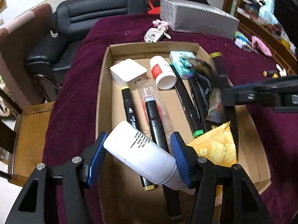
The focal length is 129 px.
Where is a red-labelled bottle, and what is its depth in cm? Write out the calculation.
Location: (162, 74)
Opposite edges: (152, 76), (172, 68)
Span in the image = sqrt((172 - 152)^2 + (76 - 68)^2) = 22 px
True span ≈ 3.2 cm
Depth = focal length * true span / span in the image = 129 * 3.2 / 22 = 18.8 cm
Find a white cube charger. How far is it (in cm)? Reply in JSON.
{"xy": [128, 73], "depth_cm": 19.7}
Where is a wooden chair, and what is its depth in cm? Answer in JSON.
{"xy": [31, 134], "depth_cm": 42.7}
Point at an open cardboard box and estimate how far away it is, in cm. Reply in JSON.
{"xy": [152, 46], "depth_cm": 24.4}
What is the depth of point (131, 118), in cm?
15.9
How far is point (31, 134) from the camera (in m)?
0.429
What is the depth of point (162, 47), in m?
0.248
